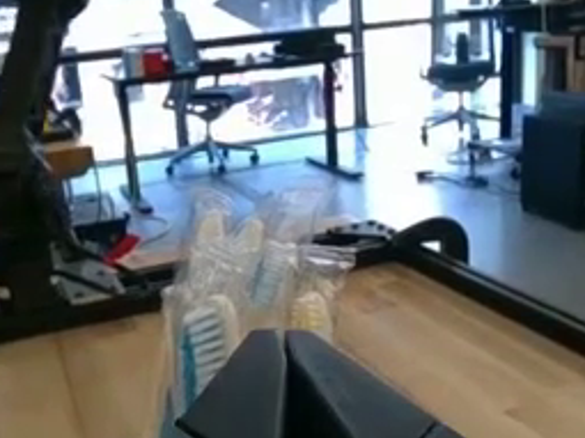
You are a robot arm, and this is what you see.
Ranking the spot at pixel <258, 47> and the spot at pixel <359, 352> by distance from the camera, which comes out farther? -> the spot at pixel <258, 47>
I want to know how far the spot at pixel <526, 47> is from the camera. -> 4.19 m
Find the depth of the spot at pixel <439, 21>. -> 4.79 m
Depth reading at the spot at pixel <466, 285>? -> 0.67 m
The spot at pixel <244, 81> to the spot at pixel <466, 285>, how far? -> 3.94 m
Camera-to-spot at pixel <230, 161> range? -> 4.52 m
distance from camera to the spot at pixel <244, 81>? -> 4.49 m
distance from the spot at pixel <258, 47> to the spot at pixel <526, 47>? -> 1.50 m
